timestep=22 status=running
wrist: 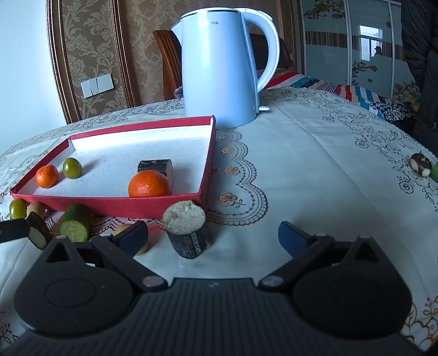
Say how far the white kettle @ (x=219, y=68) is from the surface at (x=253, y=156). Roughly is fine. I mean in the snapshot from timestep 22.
About 7 in.

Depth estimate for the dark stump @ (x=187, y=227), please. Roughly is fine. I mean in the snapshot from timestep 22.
About 6 in.

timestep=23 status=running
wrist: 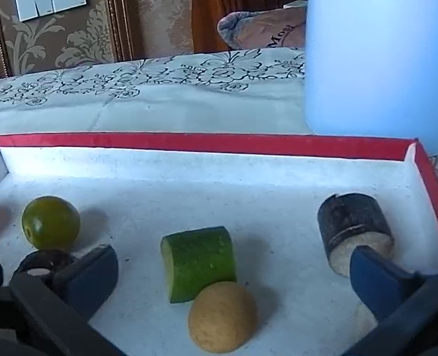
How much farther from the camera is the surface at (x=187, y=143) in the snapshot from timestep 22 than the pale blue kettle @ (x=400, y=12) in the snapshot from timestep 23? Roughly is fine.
3 in.

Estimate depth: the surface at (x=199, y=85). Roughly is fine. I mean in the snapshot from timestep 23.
About 17 in.

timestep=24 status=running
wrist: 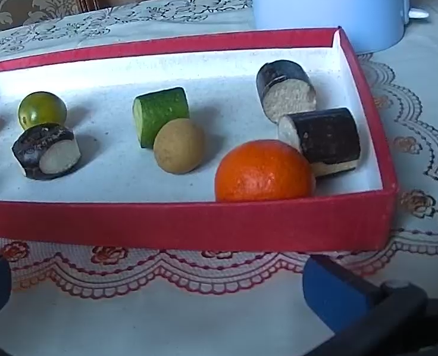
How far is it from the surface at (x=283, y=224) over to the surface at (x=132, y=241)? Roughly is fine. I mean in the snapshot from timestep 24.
About 3 in.

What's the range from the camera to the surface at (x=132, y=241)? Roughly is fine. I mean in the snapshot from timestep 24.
About 8 in.

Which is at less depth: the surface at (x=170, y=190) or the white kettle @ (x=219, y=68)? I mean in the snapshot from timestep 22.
The surface at (x=170, y=190).

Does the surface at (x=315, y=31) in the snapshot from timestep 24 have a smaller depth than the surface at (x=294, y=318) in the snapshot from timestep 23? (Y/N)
N.

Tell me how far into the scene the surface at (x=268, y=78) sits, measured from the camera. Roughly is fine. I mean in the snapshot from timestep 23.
About 17 in.

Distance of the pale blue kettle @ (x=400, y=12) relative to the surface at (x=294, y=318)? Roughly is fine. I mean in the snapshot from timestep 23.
About 8 in.

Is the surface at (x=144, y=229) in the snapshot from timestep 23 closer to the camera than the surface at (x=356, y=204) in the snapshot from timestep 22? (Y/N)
N.

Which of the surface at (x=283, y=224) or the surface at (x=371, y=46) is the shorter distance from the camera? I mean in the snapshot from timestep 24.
The surface at (x=283, y=224).

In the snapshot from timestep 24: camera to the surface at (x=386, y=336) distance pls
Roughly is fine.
About 3 in.

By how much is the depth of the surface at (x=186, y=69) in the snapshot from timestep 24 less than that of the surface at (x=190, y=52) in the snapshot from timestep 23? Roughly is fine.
35 in.

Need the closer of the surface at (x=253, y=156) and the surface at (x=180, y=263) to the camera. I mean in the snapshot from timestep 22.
The surface at (x=180, y=263).

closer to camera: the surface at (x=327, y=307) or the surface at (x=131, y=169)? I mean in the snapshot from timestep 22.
The surface at (x=327, y=307).

